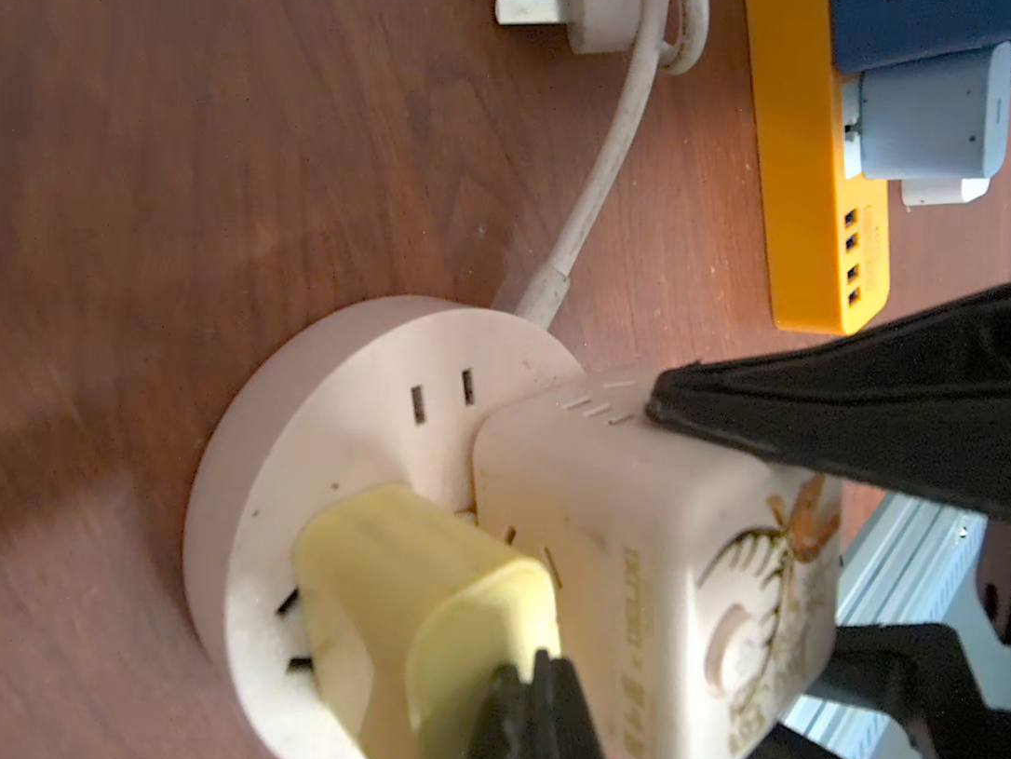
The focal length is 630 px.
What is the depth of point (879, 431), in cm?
10.4
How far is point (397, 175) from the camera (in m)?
0.146
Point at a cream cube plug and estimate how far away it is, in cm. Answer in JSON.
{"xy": [662, 580], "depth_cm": 10.2}
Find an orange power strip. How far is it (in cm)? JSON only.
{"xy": [807, 214], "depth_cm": 24.3}
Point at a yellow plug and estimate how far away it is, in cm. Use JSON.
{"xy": [419, 580], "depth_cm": 8.9}
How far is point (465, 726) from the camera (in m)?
0.085
